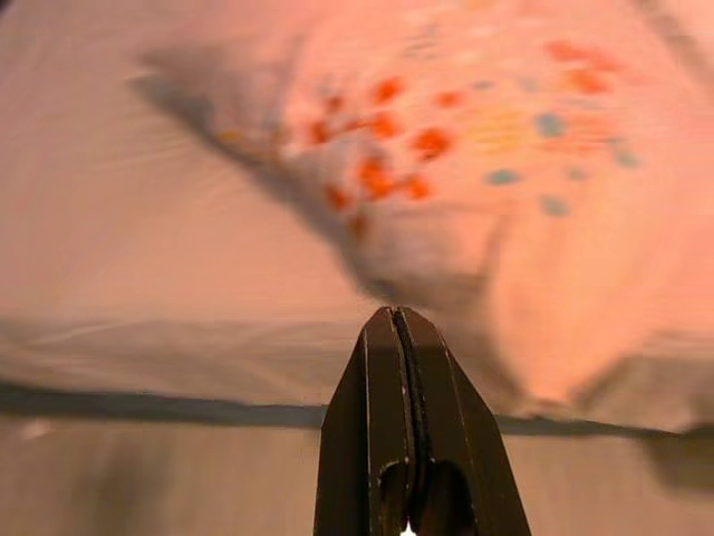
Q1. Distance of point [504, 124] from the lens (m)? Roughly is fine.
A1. 0.40

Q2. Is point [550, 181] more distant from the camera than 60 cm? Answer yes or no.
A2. No.

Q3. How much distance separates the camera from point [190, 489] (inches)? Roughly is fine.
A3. 31

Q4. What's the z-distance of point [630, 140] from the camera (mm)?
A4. 400

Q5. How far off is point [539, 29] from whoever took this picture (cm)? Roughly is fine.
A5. 45

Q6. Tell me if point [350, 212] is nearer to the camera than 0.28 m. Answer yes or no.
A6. No.

